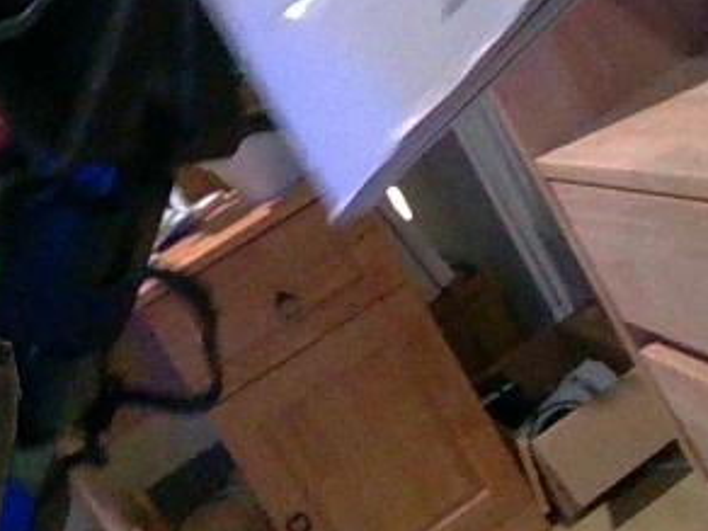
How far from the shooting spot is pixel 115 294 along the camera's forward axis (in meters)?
0.32

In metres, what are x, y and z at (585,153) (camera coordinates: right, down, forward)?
(0.176, -0.086, 0.738)

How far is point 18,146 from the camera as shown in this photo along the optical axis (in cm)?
27.5

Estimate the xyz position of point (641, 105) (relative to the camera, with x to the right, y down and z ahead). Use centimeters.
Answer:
(23.2, -13.0, 77.6)

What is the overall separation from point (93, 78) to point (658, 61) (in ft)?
2.16

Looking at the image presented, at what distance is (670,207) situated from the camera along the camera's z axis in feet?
2.04

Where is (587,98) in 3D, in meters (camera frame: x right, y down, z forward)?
(0.199, -0.143, 0.817)

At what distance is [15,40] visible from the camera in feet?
0.87

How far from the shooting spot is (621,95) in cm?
82.0

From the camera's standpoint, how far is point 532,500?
1644mm

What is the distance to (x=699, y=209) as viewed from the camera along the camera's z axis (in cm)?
59.1

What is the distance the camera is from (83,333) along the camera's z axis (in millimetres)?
313

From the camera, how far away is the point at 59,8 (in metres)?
0.27
